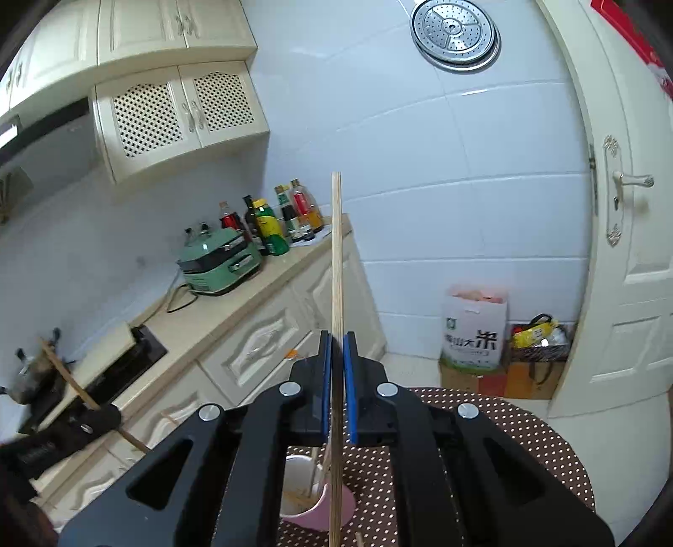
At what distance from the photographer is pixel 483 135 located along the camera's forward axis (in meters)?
0.615

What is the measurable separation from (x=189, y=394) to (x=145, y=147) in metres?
0.801

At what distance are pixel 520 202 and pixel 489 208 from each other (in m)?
0.113

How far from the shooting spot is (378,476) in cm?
26.4

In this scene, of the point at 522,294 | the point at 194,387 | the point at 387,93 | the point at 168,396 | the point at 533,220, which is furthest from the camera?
the point at 522,294

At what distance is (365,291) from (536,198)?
82.6 centimetres

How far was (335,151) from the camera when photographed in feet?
3.077

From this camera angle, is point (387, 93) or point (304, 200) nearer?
point (387, 93)

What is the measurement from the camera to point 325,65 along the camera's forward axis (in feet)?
2.429

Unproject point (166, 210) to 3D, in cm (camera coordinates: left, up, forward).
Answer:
(76.4, 29.2, 96.8)

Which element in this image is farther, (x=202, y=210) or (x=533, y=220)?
(x=202, y=210)

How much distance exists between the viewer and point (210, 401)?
2.000 feet

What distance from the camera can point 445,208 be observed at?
2.695 feet

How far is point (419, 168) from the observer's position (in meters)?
0.798

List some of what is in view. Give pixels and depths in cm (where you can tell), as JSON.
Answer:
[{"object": "rice bag", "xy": [472, 332], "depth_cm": 81.3}, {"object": "cup", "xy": [303, 492], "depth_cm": 21.5}, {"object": "white door", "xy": [631, 252]}, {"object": "basket", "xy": [538, 341], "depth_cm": 72.8}, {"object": "steamer plate", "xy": [454, 33]}, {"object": "pale bamboo chopstick", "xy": [336, 252]}]

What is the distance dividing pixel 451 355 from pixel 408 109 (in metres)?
0.915

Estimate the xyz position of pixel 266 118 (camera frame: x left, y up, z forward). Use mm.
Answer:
(321, 727, 1014)

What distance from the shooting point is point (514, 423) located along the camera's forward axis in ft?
0.813
